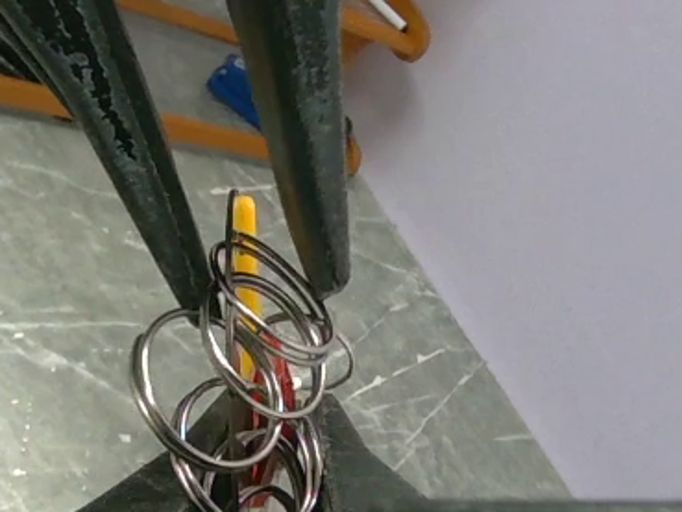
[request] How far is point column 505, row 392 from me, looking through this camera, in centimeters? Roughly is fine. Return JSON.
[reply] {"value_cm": 78}
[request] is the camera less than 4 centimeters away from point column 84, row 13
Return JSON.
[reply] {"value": false}
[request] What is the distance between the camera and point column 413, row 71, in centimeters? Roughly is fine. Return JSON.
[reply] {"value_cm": 81}
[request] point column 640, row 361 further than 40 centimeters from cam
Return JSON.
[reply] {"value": true}
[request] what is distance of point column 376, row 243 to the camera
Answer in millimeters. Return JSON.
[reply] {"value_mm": 791}
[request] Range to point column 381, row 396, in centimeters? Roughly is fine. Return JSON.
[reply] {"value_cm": 65}
